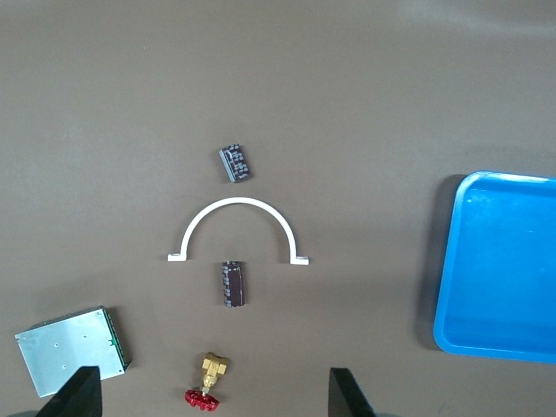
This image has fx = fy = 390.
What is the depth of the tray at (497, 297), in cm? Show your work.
Actual size ≈ 26.2 cm
Edges: (493, 356), (511, 174)
Size in pixels = sqrt((511 - 493)^2 + (356 - 174)^2) = 183 px
Depth = focal length * actual size / size in pixels = 390 * 26.2 / 183 = 55.8 cm
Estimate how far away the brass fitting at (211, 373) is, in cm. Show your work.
Actual size ≈ 6.1 cm
Edges: (204, 395), (217, 356)
Size in pixels = sqrt((217 - 204)^2 + (395 - 356)^2) = 41 px
Depth = focal length * actual size / size in pixels = 390 * 6.1 / 41 = 58.0 cm
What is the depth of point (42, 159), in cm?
54.7
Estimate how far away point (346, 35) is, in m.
0.54
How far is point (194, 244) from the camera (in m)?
0.56
